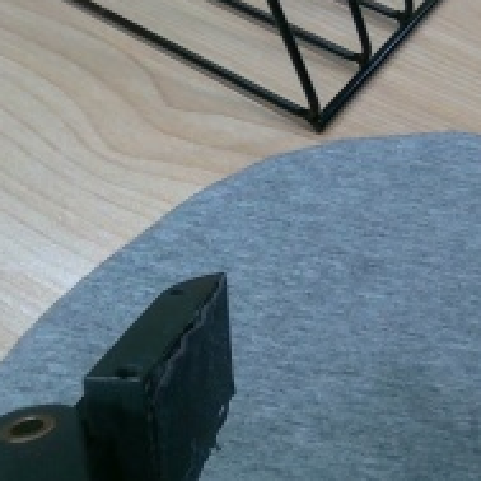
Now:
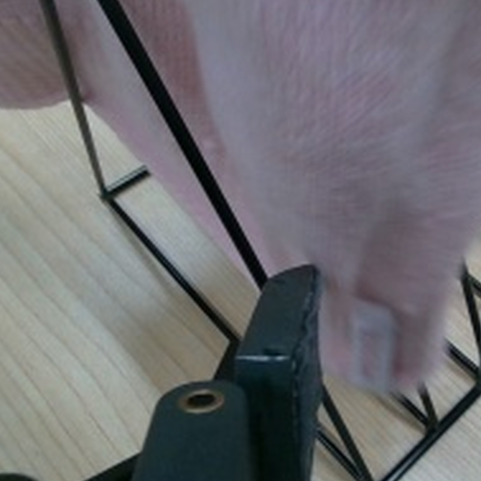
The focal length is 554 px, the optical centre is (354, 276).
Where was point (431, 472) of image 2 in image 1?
[373, 102]
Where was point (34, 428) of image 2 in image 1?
out of view
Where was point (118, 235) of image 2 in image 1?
out of view
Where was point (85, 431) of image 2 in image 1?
out of view
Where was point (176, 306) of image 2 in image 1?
[48, 9]
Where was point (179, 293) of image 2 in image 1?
out of view
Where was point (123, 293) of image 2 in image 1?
out of view
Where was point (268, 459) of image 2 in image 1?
on the gripper
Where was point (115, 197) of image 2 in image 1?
out of view
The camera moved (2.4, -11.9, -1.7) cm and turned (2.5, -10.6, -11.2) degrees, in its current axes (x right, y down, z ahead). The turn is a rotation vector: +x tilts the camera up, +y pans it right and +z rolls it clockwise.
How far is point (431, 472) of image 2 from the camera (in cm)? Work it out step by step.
In image 1: (373, 102)
Lens distortion: small
Without the rotation = (373, 102) rotated by (-2.5, 10.6, 11.2) degrees = (508, 141)
Shift in y = 141 - 472 = -331 px
Pixels from centre = 141 - 276 = -135 px
Depth = (focal length * move down - pixels from centre * move ahead) / shift = (554 * (-11.9) - (-135) * (-1.7)) / (-331) = (-6592.6 - 229.5) / (-331) = -6822.1 / (-331) = 20.6 cm
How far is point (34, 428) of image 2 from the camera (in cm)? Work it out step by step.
In image 1: out of view, so can't triangulate
Depth by eye: about 21.2 cm
